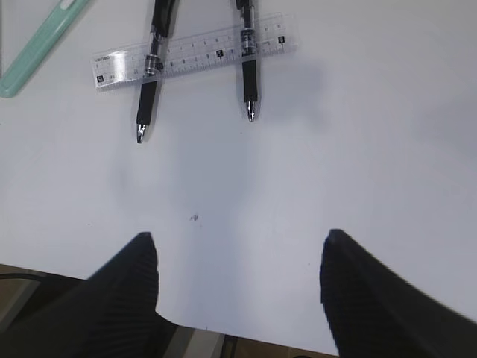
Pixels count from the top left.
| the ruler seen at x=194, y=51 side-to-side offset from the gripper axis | left 3.0cm |
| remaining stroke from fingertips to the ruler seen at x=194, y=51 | 20.9cm |
